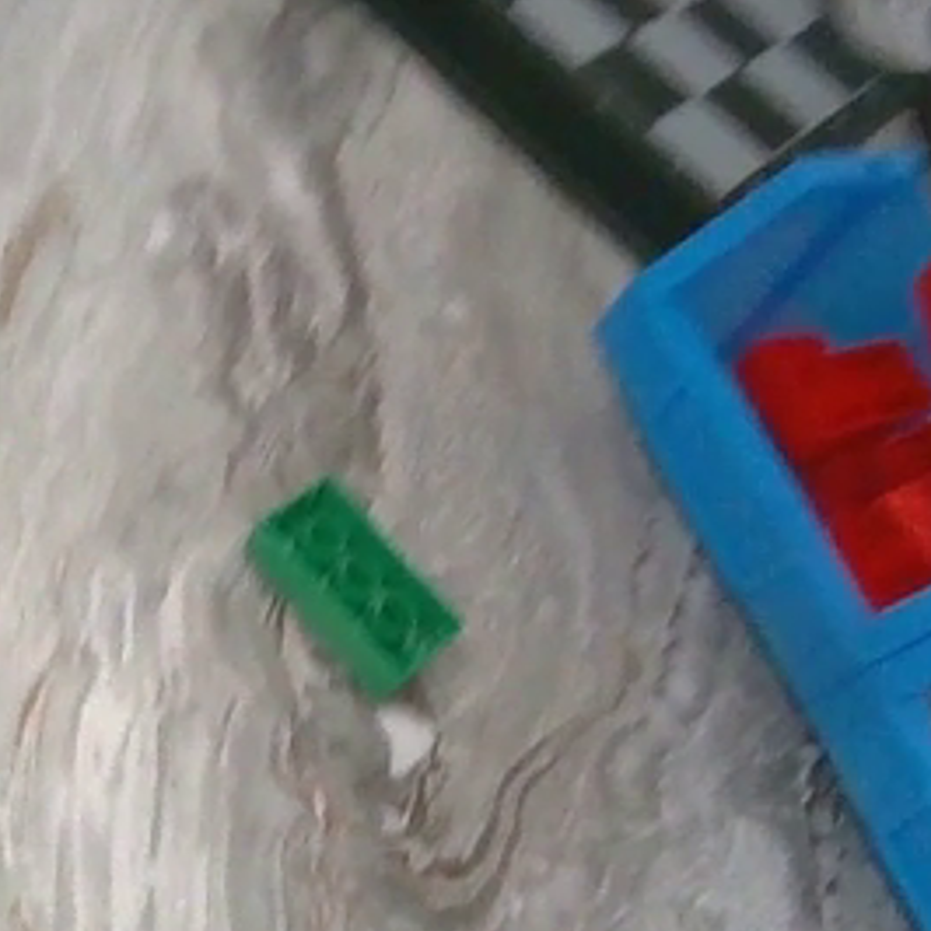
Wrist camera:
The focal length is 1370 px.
[request] Measured side to side, is the loose green lego larger than 3 inches?
[reply] no
